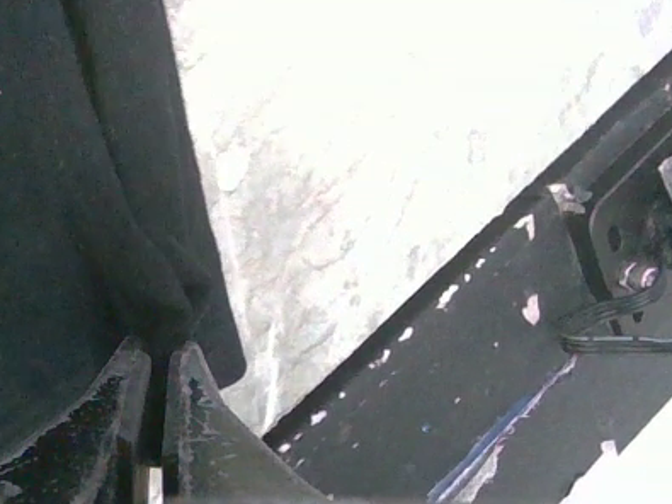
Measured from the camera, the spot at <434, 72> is 233 millimeters away.
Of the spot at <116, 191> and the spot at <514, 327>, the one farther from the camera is the spot at <514, 327>.
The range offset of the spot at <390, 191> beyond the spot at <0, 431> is 64 millimeters.
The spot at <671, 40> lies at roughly 301 millimeters from the camera.
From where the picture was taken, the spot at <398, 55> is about 223 millimeters away.
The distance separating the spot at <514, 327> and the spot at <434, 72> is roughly 97 millimeters.
